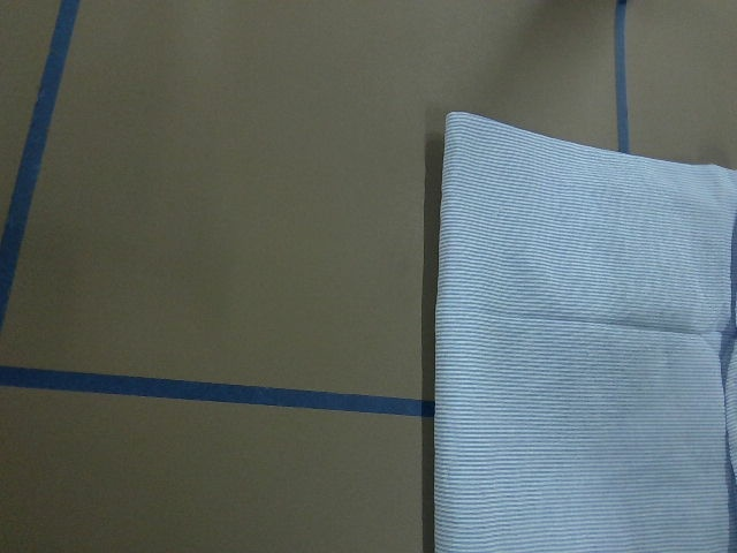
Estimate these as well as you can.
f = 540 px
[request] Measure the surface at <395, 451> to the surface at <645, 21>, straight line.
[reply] Roughly 0.409 m in a straight line.
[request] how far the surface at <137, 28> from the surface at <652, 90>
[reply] It's about 0.389 m.
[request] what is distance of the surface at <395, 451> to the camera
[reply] Roughly 0.317 m from the viewpoint.
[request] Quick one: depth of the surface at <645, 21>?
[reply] It's about 0.450 m away.
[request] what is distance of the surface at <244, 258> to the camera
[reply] That's 0.319 m.
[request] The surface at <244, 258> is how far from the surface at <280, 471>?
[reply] 0.124 m
